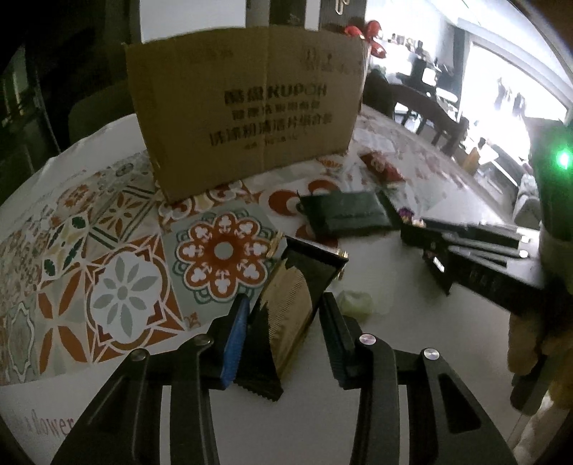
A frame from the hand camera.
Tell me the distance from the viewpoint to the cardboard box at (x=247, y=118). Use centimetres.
16.4 cm

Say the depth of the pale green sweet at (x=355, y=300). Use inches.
5.1 in

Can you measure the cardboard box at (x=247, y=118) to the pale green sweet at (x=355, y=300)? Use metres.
0.164 m

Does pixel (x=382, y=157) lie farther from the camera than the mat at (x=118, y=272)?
yep

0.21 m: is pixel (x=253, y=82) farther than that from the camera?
nope

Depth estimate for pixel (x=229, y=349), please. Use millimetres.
73 mm

